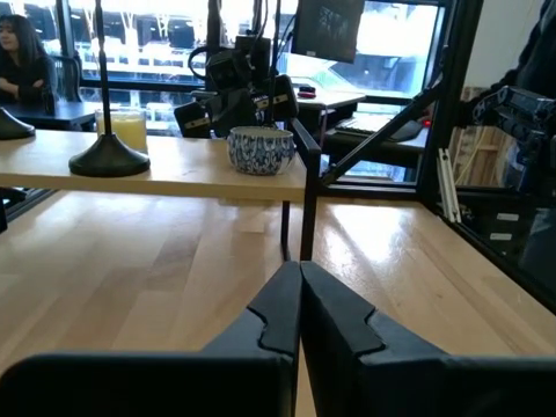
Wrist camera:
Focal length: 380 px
> I'd like the distance from the camera to the surface at <499, 17>. [mm] Reply in plain English.
About 3061 mm.
> Quick sanity check: the surface at <21, 276> more than 220 mm out from the camera?
yes
> closer one? the surface at <124, 140> / the surface at <115, 53>
Reply in plain English.
The closer one is the surface at <124, 140>.
> how far away is the surface at <129, 254> from the camera in this shot
[mm] Reply in plain English.
That's 484 mm.
> Which is further off, the surface at <526, 387> or the surface at <505, 39>? Reply in plain English.
The surface at <505, 39>.
> Report the point-to-point distance between the surface at <21, 276> and the surface at <505, 39>. [mm] Reply in plain English.
About 3737 mm.
